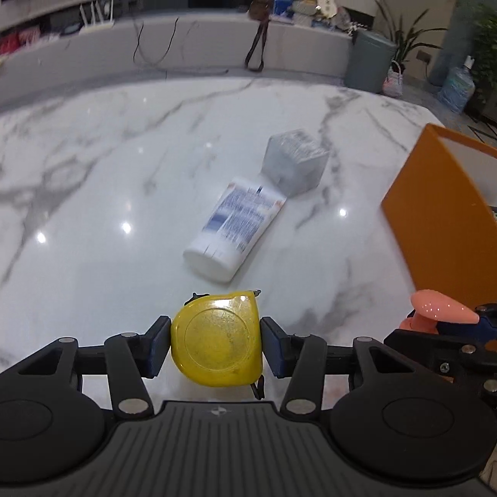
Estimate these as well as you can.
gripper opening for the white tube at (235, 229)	4.3 cm
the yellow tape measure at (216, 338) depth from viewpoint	13.6 cm
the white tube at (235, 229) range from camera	22.1 cm
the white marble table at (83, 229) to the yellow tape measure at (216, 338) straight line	18.0 cm
